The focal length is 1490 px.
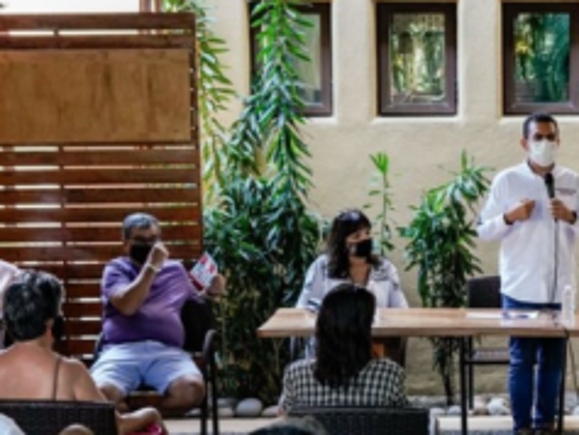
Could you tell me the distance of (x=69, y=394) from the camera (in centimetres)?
542

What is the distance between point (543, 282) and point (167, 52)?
2994 mm

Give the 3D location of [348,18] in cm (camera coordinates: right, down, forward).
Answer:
(39, -132, 999)

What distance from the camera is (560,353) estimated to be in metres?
7.32

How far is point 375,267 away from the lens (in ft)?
25.1

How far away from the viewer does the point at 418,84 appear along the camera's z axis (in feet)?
33.3

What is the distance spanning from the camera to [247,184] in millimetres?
9536

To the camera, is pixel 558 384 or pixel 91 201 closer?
pixel 558 384

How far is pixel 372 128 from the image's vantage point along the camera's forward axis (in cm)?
1000

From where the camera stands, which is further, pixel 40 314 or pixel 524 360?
pixel 524 360

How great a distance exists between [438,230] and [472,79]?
1205mm

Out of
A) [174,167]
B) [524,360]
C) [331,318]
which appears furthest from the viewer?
[174,167]

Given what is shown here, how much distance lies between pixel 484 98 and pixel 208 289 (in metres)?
2.97

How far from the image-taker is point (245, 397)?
31.4 feet

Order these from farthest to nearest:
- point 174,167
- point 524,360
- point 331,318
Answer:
1. point 174,167
2. point 524,360
3. point 331,318

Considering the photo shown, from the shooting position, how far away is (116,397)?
706 centimetres

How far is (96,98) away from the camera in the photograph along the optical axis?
933 cm

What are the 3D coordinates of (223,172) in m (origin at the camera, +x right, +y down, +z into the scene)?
(-0.41, -0.29, 9.82)

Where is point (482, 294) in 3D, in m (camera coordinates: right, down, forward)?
(1.06, 0.42, 8.20)

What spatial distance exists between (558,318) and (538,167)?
90 cm

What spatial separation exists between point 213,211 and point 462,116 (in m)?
1.77

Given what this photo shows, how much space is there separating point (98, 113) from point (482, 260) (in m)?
2.63

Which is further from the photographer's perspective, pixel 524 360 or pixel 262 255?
pixel 262 255
